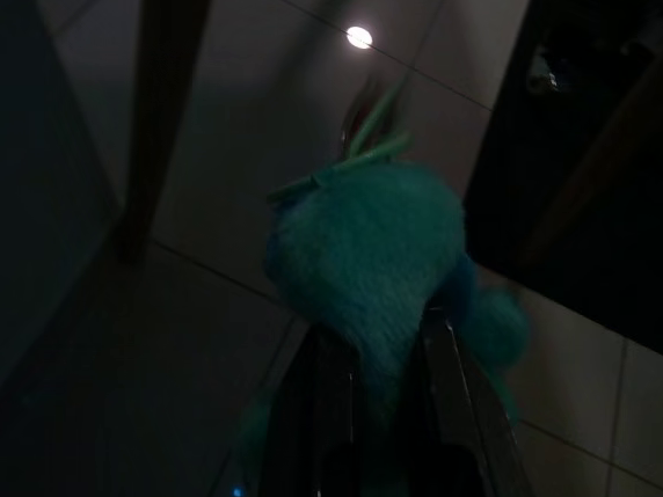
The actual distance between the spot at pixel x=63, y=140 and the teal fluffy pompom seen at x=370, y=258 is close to 18.7 inches.
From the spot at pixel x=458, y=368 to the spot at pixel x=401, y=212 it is 1.2 inches.
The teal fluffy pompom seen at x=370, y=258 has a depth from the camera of 3.4 inches.
